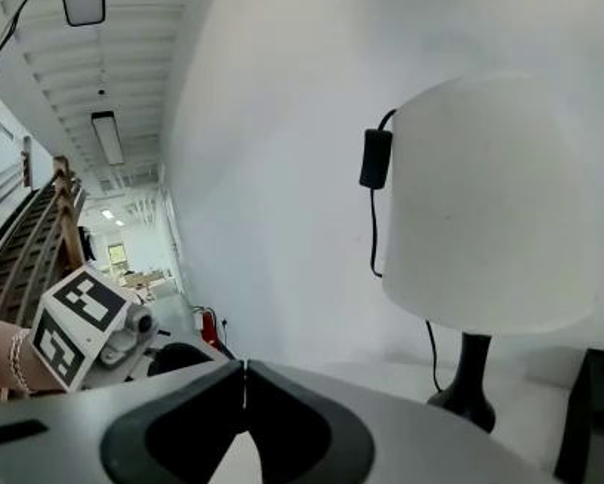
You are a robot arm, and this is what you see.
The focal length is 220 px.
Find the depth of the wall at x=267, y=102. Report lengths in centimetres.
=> about 60.1cm
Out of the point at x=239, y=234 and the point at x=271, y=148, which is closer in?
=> the point at x=271, y=148
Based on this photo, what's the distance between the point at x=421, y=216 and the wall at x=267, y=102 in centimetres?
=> about 61.1cm
